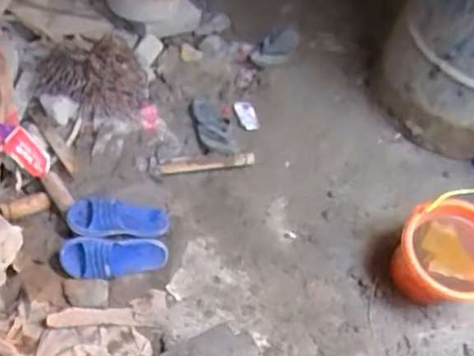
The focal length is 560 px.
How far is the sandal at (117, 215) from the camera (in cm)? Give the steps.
Opposite edges: (65, 217), (169, 218)
True span ≈ 28.7 cm
Span in the image = √((169 - 65)² + (218 - 217)²) = 104 px
Depth = focal length × true span / span in the image = 560 × 28.7 / 104 = 154.5 cm
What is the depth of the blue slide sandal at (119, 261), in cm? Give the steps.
Opposite edges: (58, 257), (168, 259)
True span ≈ 29.4 cm
Span in the image = √((168 - 58)² + (259 - 257)²) = 110 px
Depth = focal length × true span / span in the image = 560 × 29.4 / 110 = 149.7 cm
